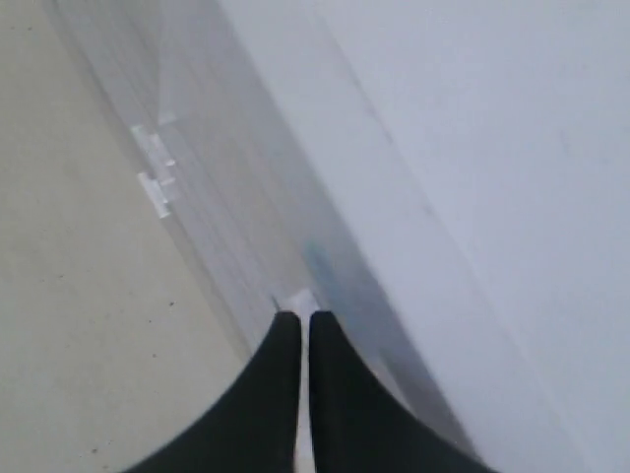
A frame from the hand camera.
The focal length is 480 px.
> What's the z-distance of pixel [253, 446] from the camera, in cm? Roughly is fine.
6cm
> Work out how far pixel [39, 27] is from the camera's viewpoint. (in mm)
327mm
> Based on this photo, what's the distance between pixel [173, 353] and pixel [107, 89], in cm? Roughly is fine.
18cm
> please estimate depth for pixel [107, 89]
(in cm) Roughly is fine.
33cm
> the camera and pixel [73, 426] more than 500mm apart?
no
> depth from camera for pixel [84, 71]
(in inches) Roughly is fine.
13in
